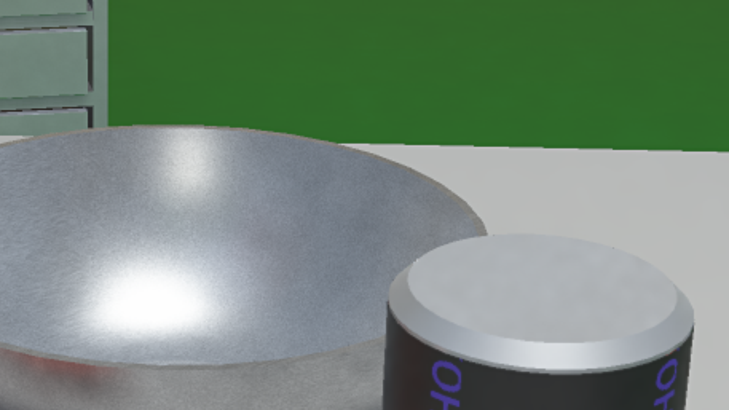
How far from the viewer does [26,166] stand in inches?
28.86

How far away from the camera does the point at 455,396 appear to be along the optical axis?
1.571ft

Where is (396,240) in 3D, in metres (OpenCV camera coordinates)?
(0.010, 0.011, 0.722)

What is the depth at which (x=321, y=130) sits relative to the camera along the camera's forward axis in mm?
2921

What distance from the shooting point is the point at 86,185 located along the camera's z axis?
744 mm

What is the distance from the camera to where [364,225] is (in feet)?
2.401

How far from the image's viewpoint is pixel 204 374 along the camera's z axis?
1.924 feet

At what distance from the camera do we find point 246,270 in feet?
2.444

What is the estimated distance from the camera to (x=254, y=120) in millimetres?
2944

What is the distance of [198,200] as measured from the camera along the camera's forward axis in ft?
2.465
